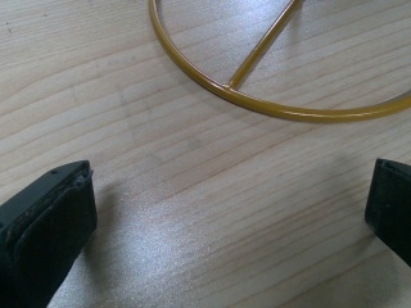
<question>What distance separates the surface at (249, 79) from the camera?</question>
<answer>About 134 mm</answer>
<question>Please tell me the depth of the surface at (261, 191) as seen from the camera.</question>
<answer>About 113 mm</answer>
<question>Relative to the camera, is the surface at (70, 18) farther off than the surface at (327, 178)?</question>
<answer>Yes</answer>
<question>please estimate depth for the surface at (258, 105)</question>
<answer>About 124 mm</answer>
